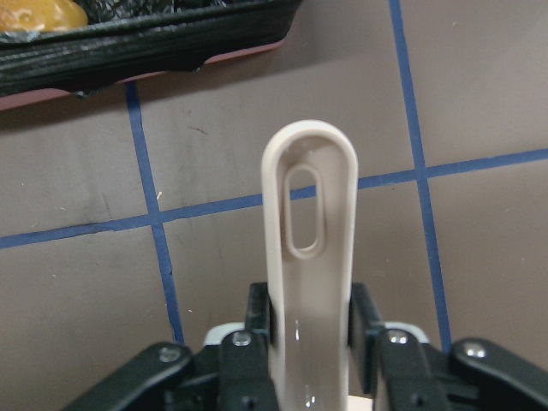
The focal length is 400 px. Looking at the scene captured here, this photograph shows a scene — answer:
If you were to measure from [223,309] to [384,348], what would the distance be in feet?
0.88

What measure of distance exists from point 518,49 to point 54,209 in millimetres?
434

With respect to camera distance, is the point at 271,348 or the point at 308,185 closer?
the point at 271,348

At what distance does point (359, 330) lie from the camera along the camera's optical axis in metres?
0.13

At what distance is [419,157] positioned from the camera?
357 millimetres

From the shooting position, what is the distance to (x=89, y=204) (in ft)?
1.15

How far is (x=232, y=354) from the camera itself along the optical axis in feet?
0.34

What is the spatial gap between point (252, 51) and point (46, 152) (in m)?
0.20

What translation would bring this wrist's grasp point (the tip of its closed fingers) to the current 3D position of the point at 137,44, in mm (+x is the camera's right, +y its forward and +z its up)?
(-106, 104, 144)

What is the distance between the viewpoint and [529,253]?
1.194ft

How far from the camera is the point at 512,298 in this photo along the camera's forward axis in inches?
14.38

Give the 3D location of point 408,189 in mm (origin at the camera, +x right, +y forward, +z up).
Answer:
(114, 358, 13)

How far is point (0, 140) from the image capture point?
1.132 feet

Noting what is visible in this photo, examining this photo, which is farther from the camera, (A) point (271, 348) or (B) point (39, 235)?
(B) point (39, 235)

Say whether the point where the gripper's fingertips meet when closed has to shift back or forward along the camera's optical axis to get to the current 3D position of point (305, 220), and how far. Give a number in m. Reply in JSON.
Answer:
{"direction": "forward", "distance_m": 0.196}

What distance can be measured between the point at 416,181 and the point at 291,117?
0.12m

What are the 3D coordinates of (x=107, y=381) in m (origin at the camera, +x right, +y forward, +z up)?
(-0.040, 0.092, -0.041)

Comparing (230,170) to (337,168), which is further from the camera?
(230,170)

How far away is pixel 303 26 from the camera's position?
35.0 centimetres

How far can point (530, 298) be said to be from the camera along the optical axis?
36.6 cm

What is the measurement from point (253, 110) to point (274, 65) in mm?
44

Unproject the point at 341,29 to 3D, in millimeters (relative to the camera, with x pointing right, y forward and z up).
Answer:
(53, 351, 154)

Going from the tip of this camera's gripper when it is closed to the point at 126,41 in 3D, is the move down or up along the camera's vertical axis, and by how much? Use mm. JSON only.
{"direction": "up", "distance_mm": 143}

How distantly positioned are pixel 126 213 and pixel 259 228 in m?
0.12

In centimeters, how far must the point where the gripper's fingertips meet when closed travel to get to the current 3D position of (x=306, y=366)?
2.8
